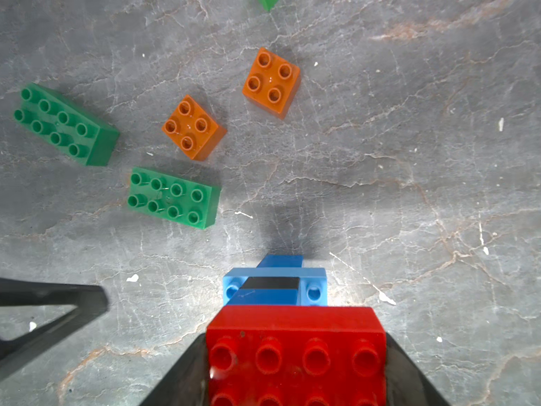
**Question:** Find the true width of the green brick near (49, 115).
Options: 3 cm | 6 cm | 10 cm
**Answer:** 3 cm

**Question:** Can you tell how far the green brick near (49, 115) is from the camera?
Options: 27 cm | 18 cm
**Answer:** 18 cm

